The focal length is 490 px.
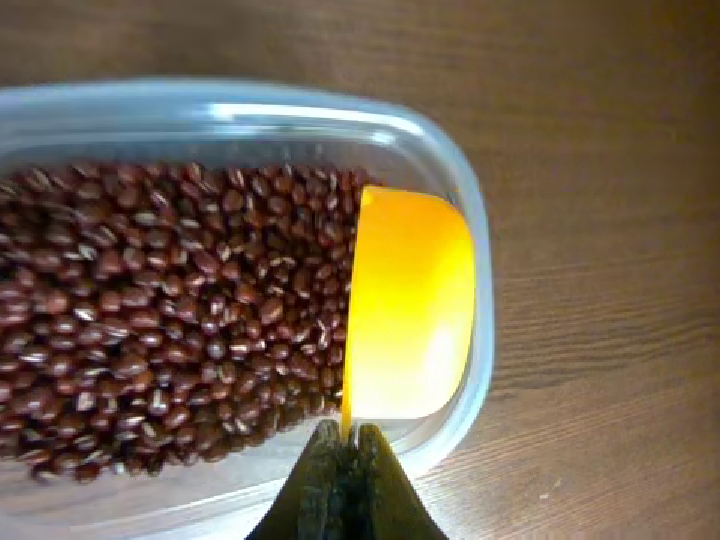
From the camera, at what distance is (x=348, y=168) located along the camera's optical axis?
17.0 cm

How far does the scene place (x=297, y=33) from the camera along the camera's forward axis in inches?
8.17

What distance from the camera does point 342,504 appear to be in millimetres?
72

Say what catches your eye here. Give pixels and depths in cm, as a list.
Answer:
- scoop (405, 300): 9.4 cm

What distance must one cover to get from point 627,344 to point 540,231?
0.340ft

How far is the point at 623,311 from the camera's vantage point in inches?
12.02

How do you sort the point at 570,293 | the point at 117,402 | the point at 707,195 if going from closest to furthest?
the point at 117,402 → the point at 570,293 → the point at 707,195

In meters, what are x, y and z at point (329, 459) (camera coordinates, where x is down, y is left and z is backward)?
(0.030, 0.005, -0.076)

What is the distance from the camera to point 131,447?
142 mm

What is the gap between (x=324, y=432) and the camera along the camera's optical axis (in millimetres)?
85

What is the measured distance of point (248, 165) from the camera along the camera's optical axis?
0.16m

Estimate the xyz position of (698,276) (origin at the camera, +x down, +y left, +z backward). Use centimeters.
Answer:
(0.5, -23.5, -33.9)

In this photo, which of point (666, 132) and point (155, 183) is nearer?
point (155, 183)

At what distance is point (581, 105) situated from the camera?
28.4cm

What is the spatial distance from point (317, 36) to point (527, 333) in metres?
0.19

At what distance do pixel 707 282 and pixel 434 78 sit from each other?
255mm

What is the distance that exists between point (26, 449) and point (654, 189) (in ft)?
1.15

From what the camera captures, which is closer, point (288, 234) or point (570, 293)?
point (288, 234)
